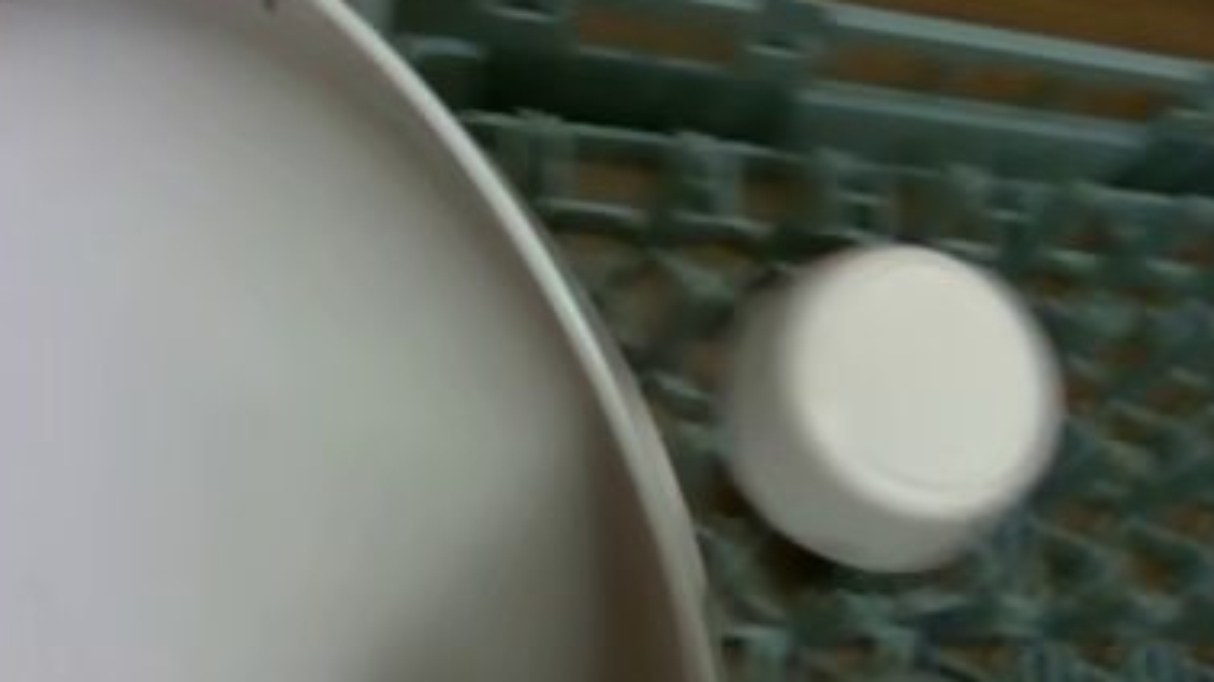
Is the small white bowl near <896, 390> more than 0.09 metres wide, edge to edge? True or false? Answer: True
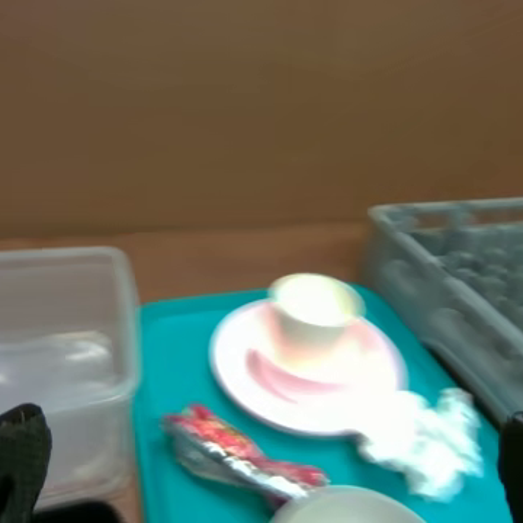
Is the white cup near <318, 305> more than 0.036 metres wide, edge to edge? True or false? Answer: True
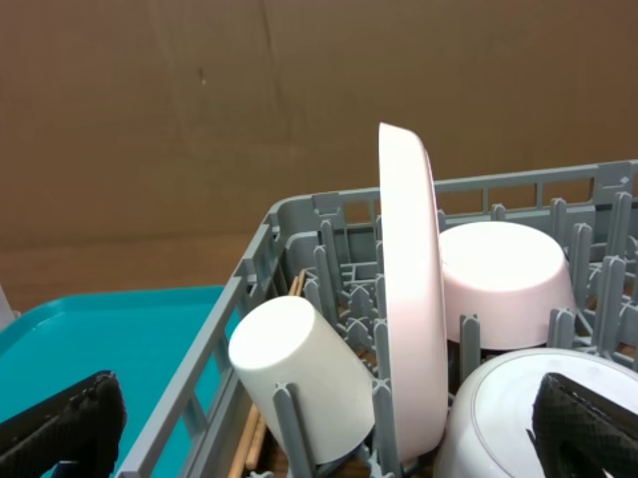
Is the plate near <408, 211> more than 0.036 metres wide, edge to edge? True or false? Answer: False
